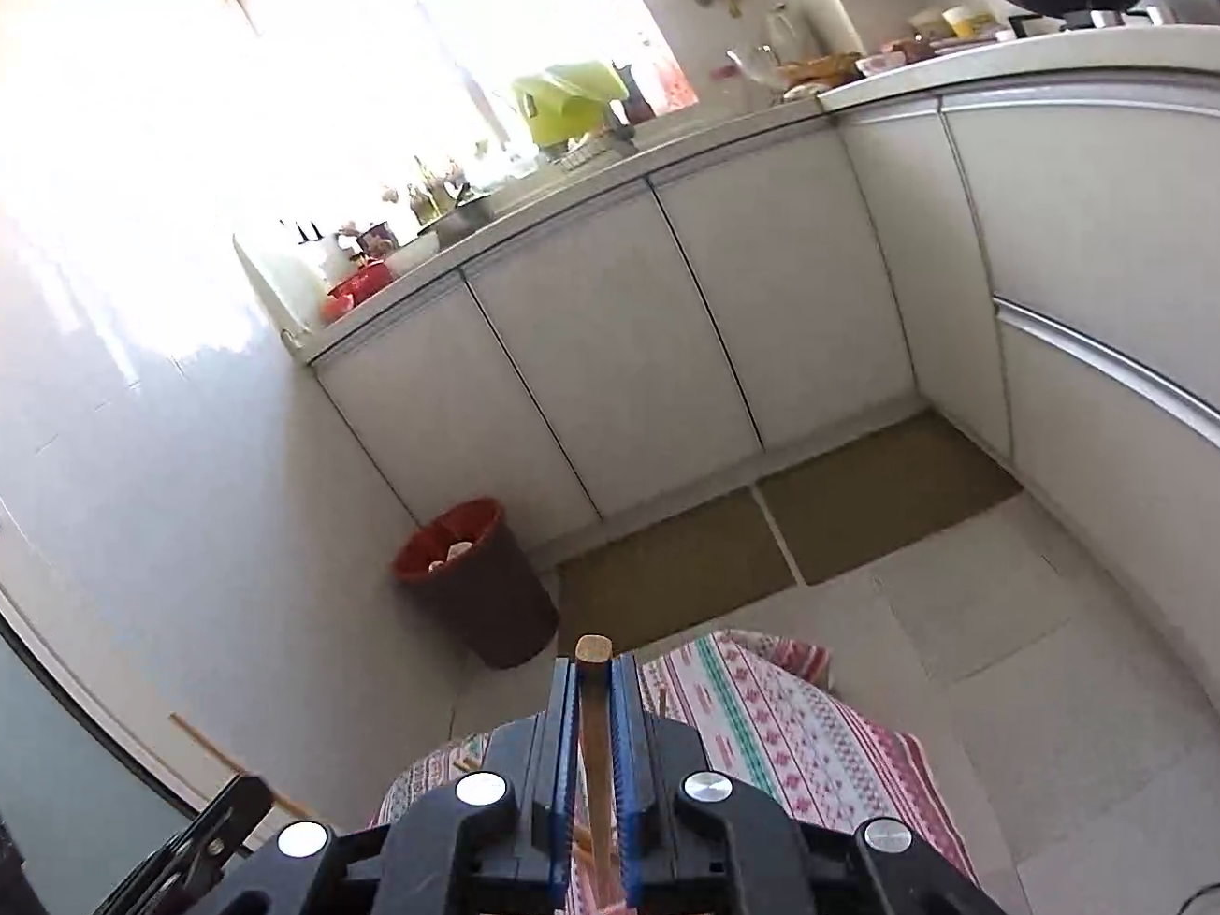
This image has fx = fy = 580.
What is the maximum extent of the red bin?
That's around 36.7 cm.
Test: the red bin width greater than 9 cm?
Yes.
